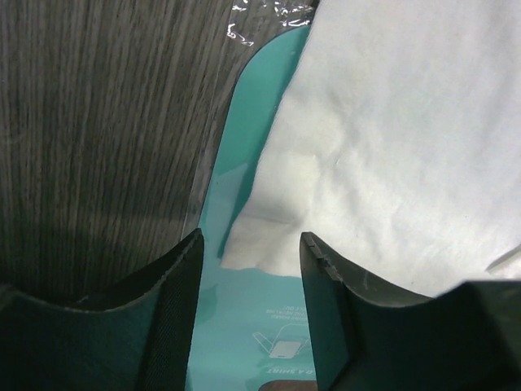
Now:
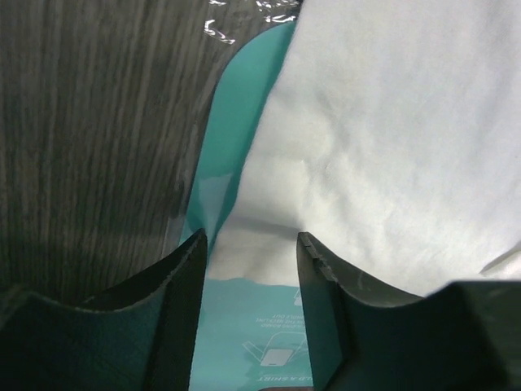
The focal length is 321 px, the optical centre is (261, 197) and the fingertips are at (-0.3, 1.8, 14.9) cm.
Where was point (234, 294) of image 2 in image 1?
[247, 284]
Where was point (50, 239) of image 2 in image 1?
[77, 226]
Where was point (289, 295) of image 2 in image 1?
[299, 287]
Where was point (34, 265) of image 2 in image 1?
[61, 251]
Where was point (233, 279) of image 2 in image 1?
[246, 269]
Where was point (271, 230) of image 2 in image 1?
[283, 222]
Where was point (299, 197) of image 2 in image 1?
[310, 191]
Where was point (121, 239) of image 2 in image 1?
[143, 228]
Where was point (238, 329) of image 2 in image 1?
[249, 319]
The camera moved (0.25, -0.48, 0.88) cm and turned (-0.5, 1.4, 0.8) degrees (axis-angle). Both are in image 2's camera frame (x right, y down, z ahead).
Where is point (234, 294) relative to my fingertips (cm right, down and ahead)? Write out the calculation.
Match in image 1: (247, 284)
Lens distortion: small
With the camera's turn undone = (247, 284) rotated by (0.5, -1.4, -0.8) degrees = (240, 281)
Parallax in y = 281 - 294 = -13 px
Pixels from centre = 281 - 197 = 84 px
Depth = (focal length * move down - pixels from centre * move ahead) / parallax = (321 * (-0.48) - 84 * 0.88) / (-13) = (-154.08 - 73.92) / (-13) = -228 / (-13) = 17.5 cm
Right of the camera = (x - centre x) * depth / focal length = (234 - 261) * 17.5 / 321 = -1.5 cm
Down from the camera = (y - centre y) * depth / focal length = (294 - 197) * 17.5 / 321 = 5.3 cm
From the fingertips = (right, down, depth) - fingertips = (-1.5, 5.3, 17.5) - (-0.3, 1.8, 14.9) = (-1.2, 3.5, 2.6) cm
If I closed now, would that point be between the fingertips? no
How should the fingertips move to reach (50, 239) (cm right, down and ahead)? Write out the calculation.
Match in image 1: (77, 226)
Lens distortion: small
With the camera's turn undone = (77, 226) rotated by (0.5, -1.4, -0.8) degrees = (67, 226)
Parallax in x = 67 - 50 = 17 px
Pixels from centre = 67 - 261 = -194 px
Depth = (focal length * move right - pixels from centre * move ahead) / parallax = (321 * 0.25 - (-194) * 0.88) / 17 = (80.25 - (-170.72)) / 17 = 250.97 / 17 = 14.8 cm
Right of the camera ~ -9.9 cm
Down from the camera ~ 2.0 cm
From the fingertips = (right, down, depth) - fingertips = (-9.9, 2.0, 14.8) - (-0.3, 1.8, 14.9) = (-9.6, 0.2, -0.1) cm
If I closed now, would that point be between the fingertips? no
